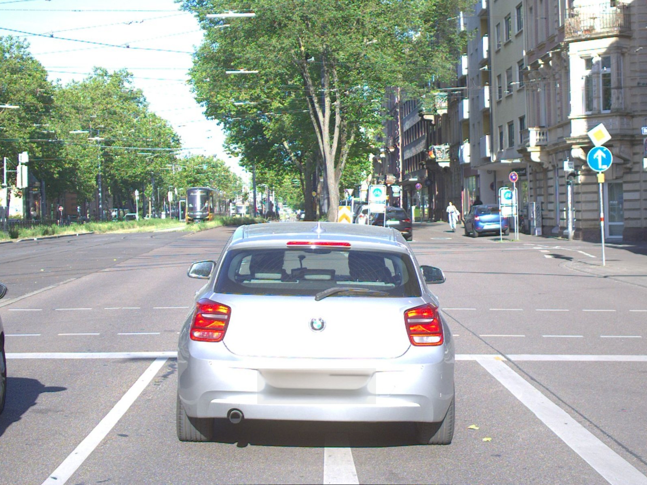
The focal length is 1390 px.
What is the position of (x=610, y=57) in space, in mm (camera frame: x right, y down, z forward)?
(10853, -6951, 52243)

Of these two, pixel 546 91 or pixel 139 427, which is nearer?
pixel 139 427

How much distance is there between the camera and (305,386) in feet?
26.9

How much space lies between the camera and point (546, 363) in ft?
45.1

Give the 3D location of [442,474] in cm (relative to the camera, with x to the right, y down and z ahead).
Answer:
(70, 135, 813)

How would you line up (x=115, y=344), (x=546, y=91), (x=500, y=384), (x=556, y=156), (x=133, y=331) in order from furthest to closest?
(x=546, y=91) > (x=556, y=156) > (x=133, y=331) > (x=115, y=344) > (x=500, y=384)

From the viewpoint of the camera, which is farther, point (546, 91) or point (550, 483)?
point (546, 91)

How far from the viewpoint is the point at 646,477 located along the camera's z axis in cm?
810

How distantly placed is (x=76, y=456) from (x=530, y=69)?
63.0 metres

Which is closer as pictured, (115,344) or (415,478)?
(415,478)

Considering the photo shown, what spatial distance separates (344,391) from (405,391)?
0.36 meters

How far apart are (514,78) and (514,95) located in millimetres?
925

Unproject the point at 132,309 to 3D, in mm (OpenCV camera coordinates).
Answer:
(-2716, 953, 19702)

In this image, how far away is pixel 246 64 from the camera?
2844 inches

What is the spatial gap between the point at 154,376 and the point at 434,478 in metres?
4.81

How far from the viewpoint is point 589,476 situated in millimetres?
8125

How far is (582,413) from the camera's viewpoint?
10.6m

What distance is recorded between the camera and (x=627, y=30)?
51400 mm

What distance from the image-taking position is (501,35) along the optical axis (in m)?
77.9

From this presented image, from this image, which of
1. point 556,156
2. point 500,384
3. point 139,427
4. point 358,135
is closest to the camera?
point 139,427

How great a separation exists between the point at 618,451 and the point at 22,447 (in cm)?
381

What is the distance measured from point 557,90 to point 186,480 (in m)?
56.5

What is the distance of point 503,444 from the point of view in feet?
30.3
